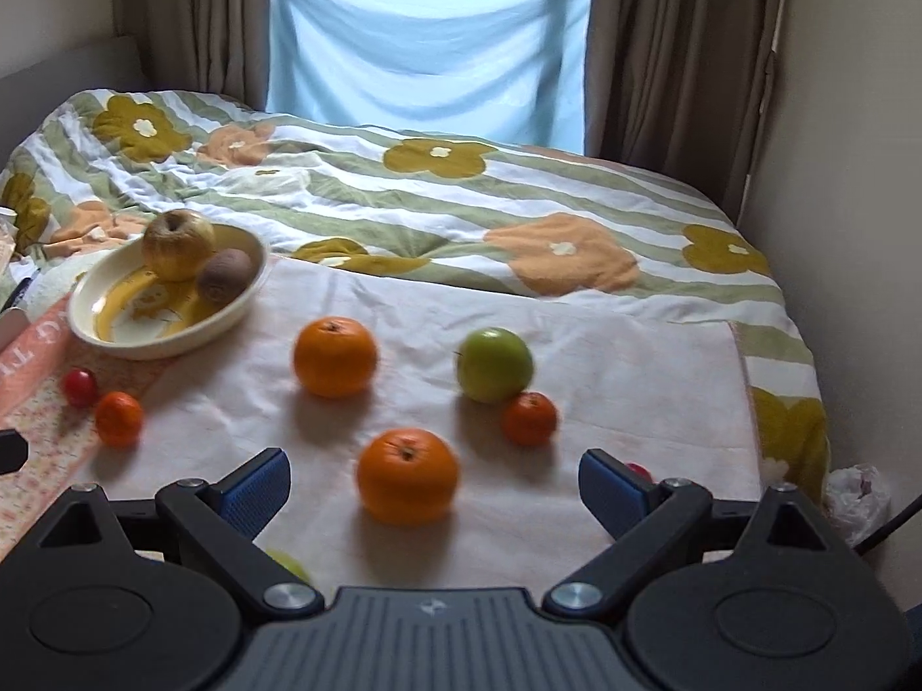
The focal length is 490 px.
**Is the small orange @ <335, 351> narrow enough for gripper fingers that max out at 0.02 m?
A: Yes
B: No**
B

**which way does the small red fruit @ <528, 419> move in the image to get to the brown fruit @ <226, 273>, up or down?
A: up
B: down**
A

**Is the small red fruit @ <528, 419> too wide to fit in the gripper, which opens to 0.05 m?
A: No
B: Yes**
A

**For the small orange @ <335, 351> to end up at the pale cloth @ <656, 395>, does it shift right or left?
A: left
B: right**
B

**Horizontal position check: is the brown fruit @ <226, 273> right or left of the pale cloth @ <656, 395> in the image?
A: left
B: right**
A

**To get the brown fruit @ <226, 273> over to the small red fruit @ <528, 419>, would it have to go right or left in the image?
A: left
B: right**
B

